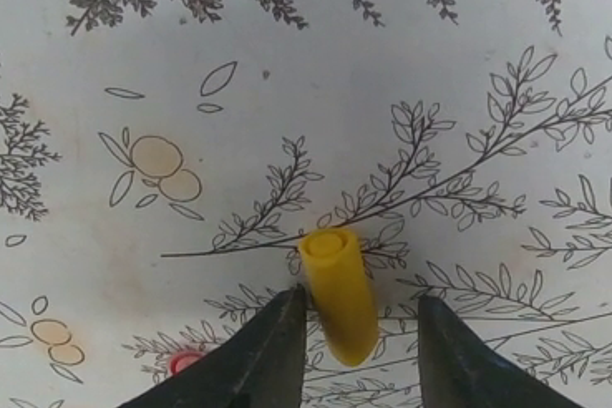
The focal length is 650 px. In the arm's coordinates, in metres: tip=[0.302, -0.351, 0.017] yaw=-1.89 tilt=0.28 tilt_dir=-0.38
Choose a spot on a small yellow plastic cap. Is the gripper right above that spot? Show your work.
Small yellow plastic cap: pixel (332, 259)
Going straight down, the gripper lands at: (359, 306)
Error right in the image ≈ -0.005 m
Error up in the image ≈ 0.019 m
Image right, in the arm's axes = (cos(yaw), sin(yaw)) = (cos(-1.89), sin(-1.89)) = (-0.314, -0.949)
Image up, in the arm's axes = (-sin(yaw), cos(yaw)) = (0.949, -0.314)
Move = error right × image right + error up × image up = -0.005 × (-0.314, -0.949) + 0.019 × (0.949, -0.314) = (0.020, -0.001) m
Target = tip + move = (0.302, -0.351) + (0.020, -0.001) = (0.322, -0.352) m
Length of the move = √(0.020² + (-0.001)²) = 0.02002 m
Lined up (within 0.02 m)? 0.02002 ≥ 0.02, so no
